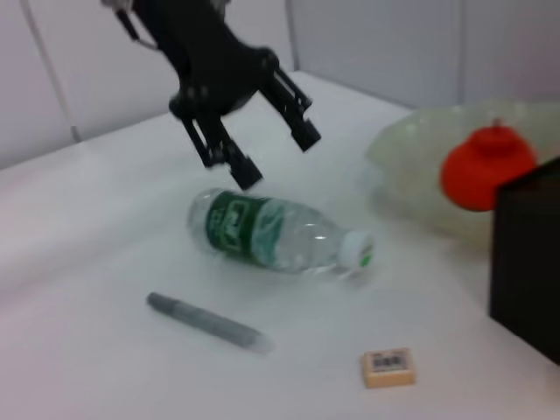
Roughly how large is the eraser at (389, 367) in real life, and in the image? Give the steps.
Physical span ~ 3.3 cm
Edge pixels: (363, 371), (413, 365)
Span in the image = sqrt((413 - 363)**2 + (371 - 365)**2) = 50 px
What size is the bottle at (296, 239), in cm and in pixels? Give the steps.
Physical span ~ 17.7 cm
Edge pixels: (189, 211), (370, 259)
Span in the image = sqrt((370 - 189)**2 + (259 - 211)**2) = 187 px
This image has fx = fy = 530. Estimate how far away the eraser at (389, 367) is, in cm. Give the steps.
Distance from the camera = focal length * physical span / span in the image = 530 * 3.3 / 50 = 35.0 cm
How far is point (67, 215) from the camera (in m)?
0.639
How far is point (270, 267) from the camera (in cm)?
46.6
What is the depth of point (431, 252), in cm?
46.7
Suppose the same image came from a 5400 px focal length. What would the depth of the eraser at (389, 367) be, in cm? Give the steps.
Distance from the camera = focal length * physical span / span in the image = 5400 * 3.3 / 50 = 356.4 cm
